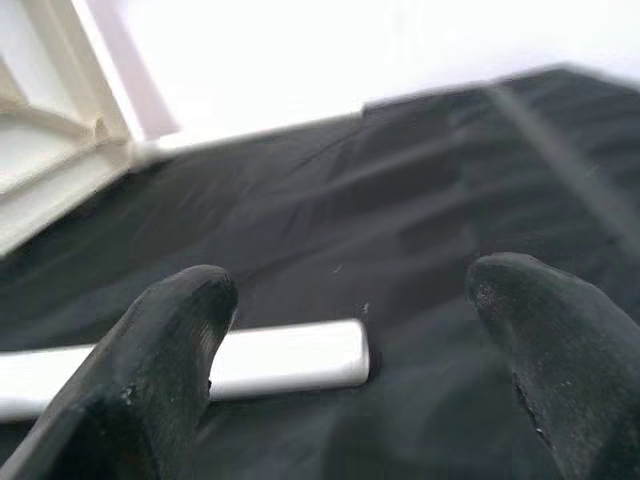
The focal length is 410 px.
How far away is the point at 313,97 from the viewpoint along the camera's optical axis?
25.79 inches

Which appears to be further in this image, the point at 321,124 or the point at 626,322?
the point at 321,124

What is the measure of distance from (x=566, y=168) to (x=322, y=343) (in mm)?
252

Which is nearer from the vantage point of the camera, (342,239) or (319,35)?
(342,239)

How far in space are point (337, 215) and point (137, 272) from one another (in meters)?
0.169

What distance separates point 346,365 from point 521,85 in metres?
0.491

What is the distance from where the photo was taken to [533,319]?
0.249 ft

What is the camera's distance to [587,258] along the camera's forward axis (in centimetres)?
21.6

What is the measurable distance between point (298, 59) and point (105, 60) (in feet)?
0.965

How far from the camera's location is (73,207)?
0.556m

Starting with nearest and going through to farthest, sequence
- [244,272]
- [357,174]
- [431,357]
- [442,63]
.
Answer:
[431,357] → [244,272] → [357,174] → [442,63]

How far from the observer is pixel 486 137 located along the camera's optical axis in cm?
40.6

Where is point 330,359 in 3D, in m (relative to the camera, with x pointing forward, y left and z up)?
(0.176, -0.005, -0.056)

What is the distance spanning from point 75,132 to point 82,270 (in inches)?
11.02

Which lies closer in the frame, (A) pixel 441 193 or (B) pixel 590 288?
(B) pixel 590 288

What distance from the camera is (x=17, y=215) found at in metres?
0.459

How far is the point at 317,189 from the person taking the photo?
1.308ft

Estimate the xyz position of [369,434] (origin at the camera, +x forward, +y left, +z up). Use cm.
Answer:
(15.4, -1.9, -7.8)

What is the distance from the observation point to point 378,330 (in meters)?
0.203

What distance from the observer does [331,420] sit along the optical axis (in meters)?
0.163

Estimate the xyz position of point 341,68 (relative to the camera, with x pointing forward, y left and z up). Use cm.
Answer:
(62.3, -3.5, 25.1)

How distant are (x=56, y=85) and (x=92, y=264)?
0.303 metres

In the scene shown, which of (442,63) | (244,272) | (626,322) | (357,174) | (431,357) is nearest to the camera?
(626,322)
